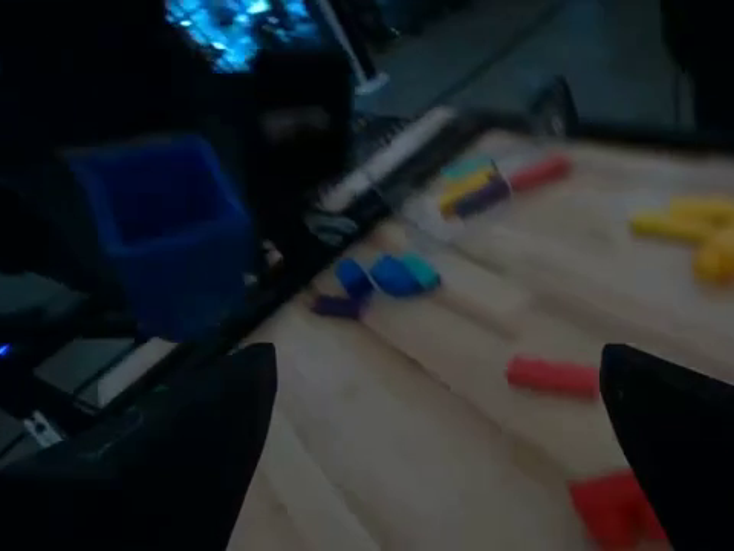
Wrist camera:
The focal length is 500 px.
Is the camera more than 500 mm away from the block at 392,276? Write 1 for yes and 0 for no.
1
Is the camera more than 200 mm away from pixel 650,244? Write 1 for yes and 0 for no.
1
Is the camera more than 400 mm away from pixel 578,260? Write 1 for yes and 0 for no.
1
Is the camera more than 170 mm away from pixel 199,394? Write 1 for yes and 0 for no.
0
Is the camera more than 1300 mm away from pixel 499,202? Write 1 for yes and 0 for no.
0
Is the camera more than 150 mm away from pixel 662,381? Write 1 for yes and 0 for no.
0
